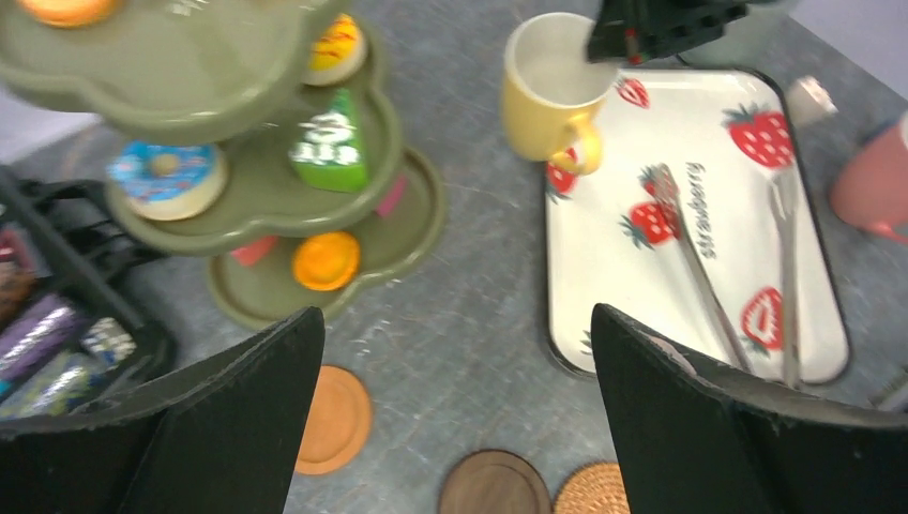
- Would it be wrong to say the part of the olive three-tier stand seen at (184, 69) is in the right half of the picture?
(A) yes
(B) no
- A
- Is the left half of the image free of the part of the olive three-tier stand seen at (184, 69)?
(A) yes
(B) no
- B
